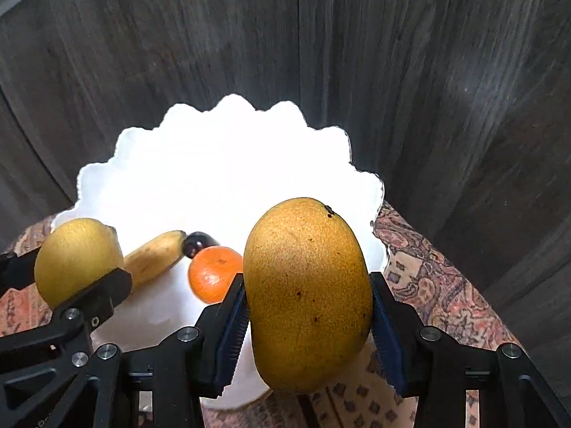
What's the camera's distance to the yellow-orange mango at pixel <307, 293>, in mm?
90 millimeters
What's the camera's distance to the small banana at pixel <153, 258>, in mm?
213 millimeters
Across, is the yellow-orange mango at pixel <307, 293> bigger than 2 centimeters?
Yep
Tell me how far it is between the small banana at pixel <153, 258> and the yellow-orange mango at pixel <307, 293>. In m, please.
0.179 meters
